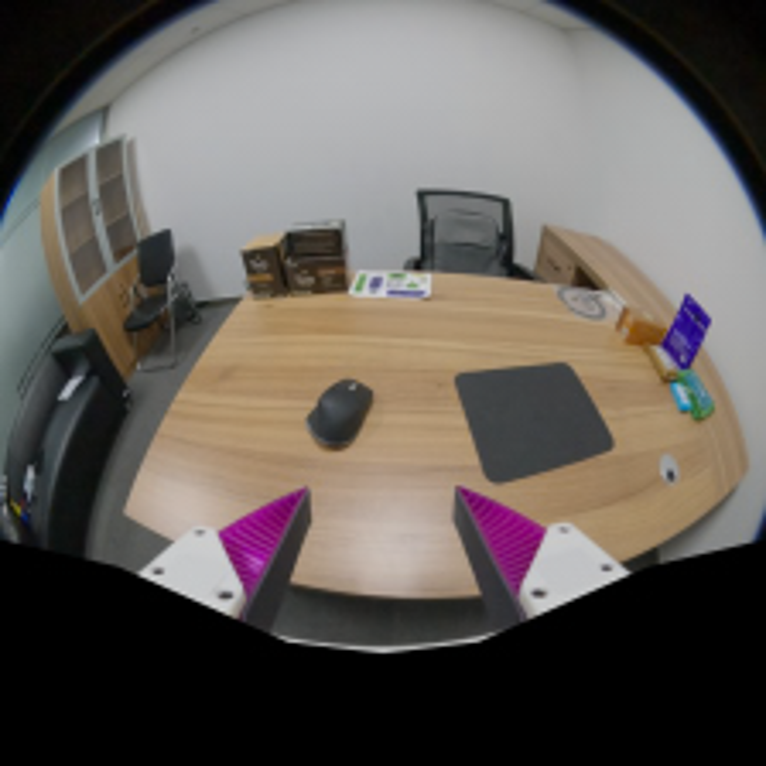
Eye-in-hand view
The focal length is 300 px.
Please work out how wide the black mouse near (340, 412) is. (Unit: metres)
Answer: That'd be about 0.06 metres.
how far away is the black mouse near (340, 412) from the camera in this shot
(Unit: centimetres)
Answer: Somewhere near 41 centimetres.
